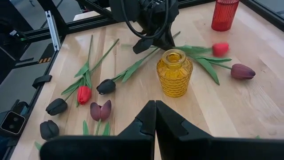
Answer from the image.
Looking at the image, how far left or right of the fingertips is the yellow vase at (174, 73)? Roughly 0.049 m to the right.
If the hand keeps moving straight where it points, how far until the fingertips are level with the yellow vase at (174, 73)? I'd say 0.163 m.
